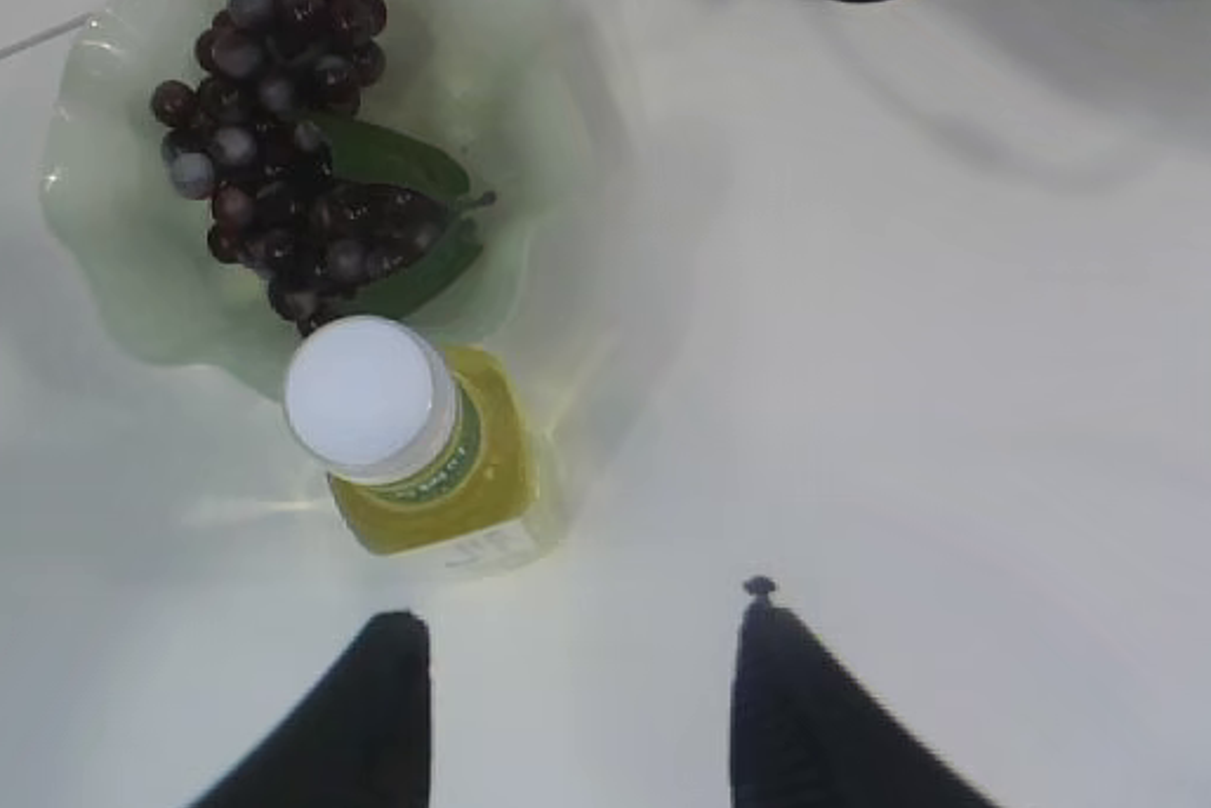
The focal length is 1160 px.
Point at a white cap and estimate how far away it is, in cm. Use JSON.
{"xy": [373, 392], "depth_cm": 28.2}
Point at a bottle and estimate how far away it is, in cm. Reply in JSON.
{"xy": [413, 427], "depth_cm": 28.0}
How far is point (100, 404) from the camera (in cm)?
50.5
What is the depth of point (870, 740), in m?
0.09
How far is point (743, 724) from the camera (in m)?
0.12
